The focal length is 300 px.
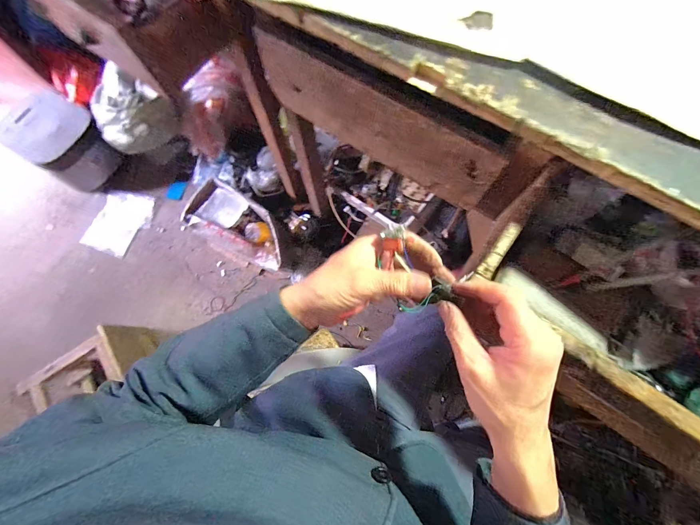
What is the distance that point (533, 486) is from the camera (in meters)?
0.231

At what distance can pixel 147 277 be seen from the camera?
110.0 centimetres

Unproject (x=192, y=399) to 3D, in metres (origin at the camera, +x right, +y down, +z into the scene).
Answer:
(-0.162, 0.141, 0.305)

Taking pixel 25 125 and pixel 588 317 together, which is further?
pixel 25 125

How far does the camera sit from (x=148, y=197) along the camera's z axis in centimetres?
118.0

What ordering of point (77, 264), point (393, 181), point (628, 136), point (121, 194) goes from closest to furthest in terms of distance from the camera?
1. point (628, 136)
2. point (393, 181)
3. point (77, 264)
4. point (121, 194)

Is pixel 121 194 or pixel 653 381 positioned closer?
pixel 653 381

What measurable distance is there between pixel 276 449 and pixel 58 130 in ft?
4.856

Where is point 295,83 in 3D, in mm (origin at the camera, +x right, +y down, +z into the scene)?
(-88, -286, 474)

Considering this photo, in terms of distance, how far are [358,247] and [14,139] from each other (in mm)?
1412

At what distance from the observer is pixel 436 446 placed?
0.461 meters

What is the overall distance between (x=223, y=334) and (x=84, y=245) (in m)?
1.160

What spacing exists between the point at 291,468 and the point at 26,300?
1448 millimetres

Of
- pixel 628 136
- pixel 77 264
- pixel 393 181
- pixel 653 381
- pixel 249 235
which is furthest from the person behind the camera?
pixel 77 264

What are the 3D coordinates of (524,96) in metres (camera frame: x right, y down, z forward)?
(0.167, -0.158, 0.283)

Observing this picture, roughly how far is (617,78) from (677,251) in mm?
227

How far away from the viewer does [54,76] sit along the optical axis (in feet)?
3.681

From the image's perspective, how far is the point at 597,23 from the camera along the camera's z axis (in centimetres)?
38.3

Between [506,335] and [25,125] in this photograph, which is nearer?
[506,335]

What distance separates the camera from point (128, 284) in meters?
1.093

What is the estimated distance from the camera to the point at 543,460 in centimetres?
23.6

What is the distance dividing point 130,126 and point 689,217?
116.7cm

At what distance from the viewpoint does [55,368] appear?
0.785m
